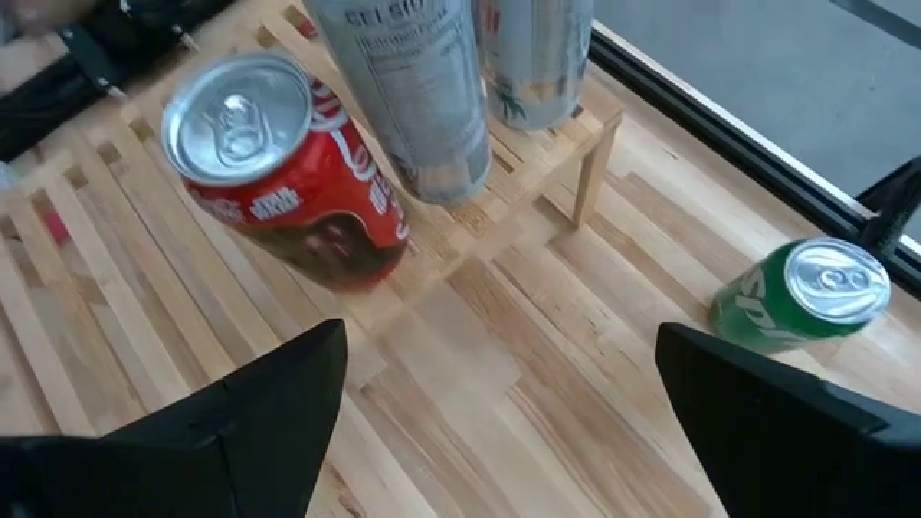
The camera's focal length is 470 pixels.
- Planning a pinch grasp on the green can: how wide is it? Report lengths in centimeters.
- 6.1 centimetres
- At what distance from the camera does the green can appear? Report lengths in centimeters.
- 27.8 centimetres
- In the real world, how long is the green can? Report lengths in centimeters.
- 12.7 centimetres
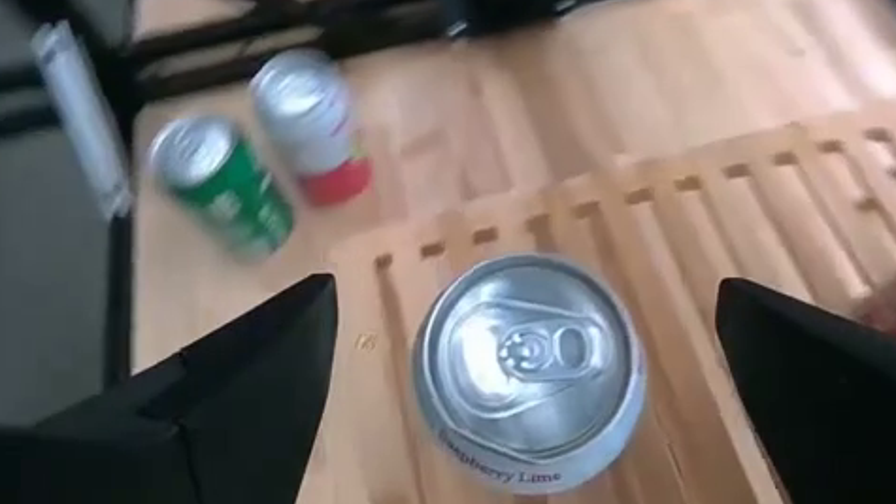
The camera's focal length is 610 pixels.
- Planning a pinch grasp on the silver-topped can: how wide is it? Report lengths in centimeters.
- 6.3 centimetres
- At what distance from the camera does the silver-topped can appear? Report lengths in centimeters.
- 16.2 centimetres
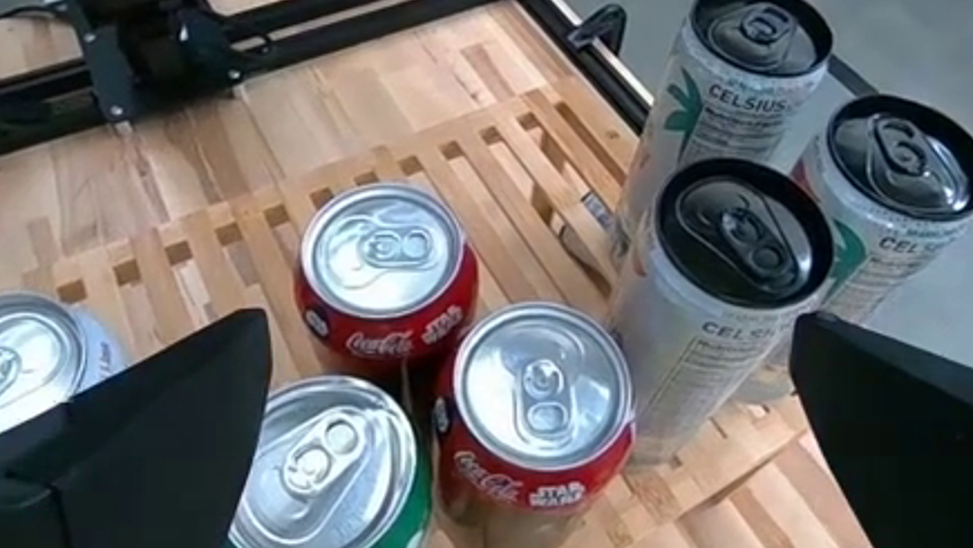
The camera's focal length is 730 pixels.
- Planning a pinch grasp on one of the red cans: how wide is it? Report lengths in centimeters.
- 6.1 centimetres
- At what distance from the camera does the red cans appear? Report lengths in centimeters.
- 23.9 centimetres
